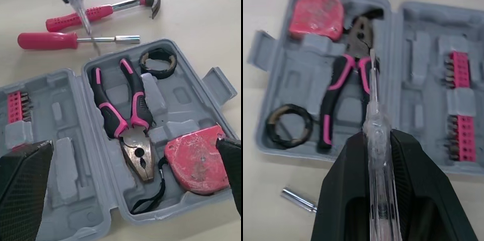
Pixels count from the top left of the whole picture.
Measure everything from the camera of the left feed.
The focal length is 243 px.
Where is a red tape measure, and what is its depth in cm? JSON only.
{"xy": [197, 162], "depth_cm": 20.7}
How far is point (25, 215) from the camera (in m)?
0.070
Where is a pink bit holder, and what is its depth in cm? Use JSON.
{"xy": [19, 107], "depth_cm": 27.4}
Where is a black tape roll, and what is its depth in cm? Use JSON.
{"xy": [158, 59], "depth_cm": 29.5}
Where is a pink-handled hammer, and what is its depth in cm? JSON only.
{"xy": [98, 12], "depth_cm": 37.4}
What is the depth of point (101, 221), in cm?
21.0
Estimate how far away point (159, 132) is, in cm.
23.7
